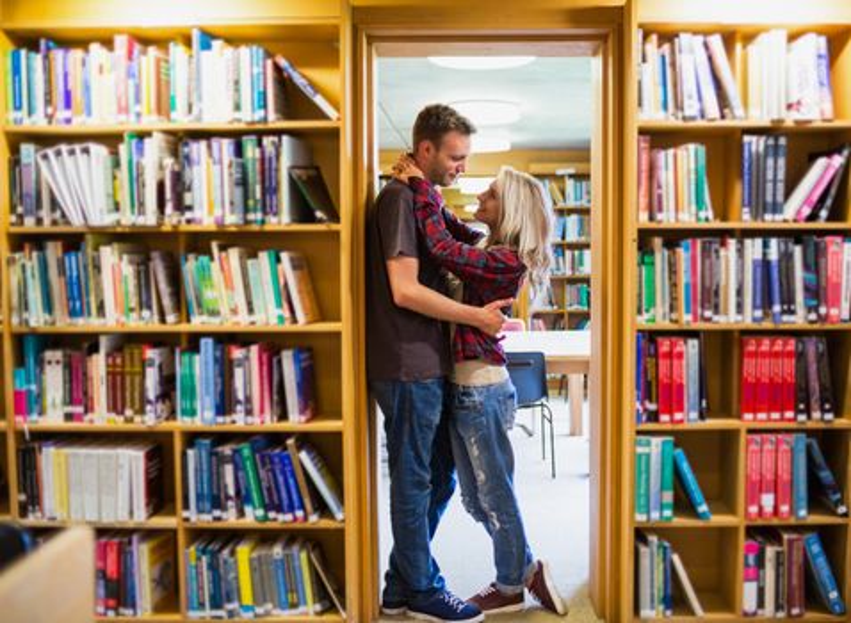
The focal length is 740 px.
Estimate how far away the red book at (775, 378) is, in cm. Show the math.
Endpoints: (777, 337), (775, 420)
Physical size ≈ 25.9 cm
Apparent size = sqrt((777 - 775)^2 + (420 - 337)^2) = 83 px
Distance = focal length * physical size / apparent size = 740 * 25.9 / 83 = 230.9 cm
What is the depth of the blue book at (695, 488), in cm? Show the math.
Endpoints: (674, 448), (706, 520)
Physical size ≈ 24.8 cm
Apparent size = sqrt((706 - 674)^2 + (520 - 448)^2) = 79 px
Distance = focal length * physical size / apparent size = 740 * 24.8 / 79 = 232.3 cm
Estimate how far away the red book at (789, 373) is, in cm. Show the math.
Endpoints: (790, 338), (789, 420)
Physical size ≈ 25.4 cm
Apparent size = sqrt((790 - 789)^2 + (420 - 338)^2) = 82 px
Distance = focal length * physical size / apparent size = 740 * 25.4 / 82 = 229.2 cm
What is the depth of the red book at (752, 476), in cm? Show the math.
Endpoints: (753, 434), (752, 518)
Physical size ≈ 26.2 cm
Apparent size = sqrt((753 - 752)^2 + (518 - 434)^2) = 84 px
Distance = focal length * physical size / apparent size = 740 * 26.2 / 84 = 230.8 cm
